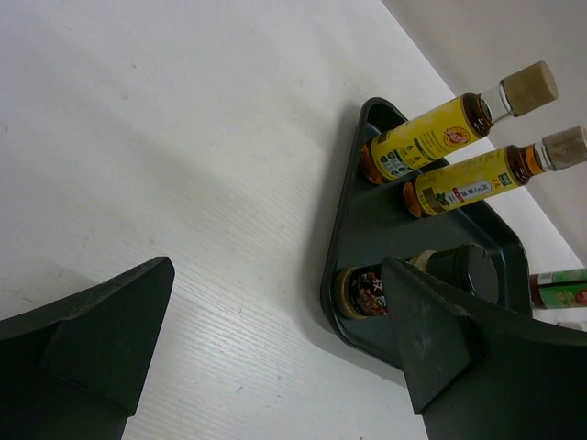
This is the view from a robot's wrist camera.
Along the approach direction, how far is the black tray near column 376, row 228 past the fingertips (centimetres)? 12.4 centimetres
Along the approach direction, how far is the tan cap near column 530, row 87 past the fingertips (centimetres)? 13.6 centimetres
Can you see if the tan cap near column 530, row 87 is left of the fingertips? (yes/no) No
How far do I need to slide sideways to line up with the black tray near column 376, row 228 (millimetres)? 87 millimetres to the right
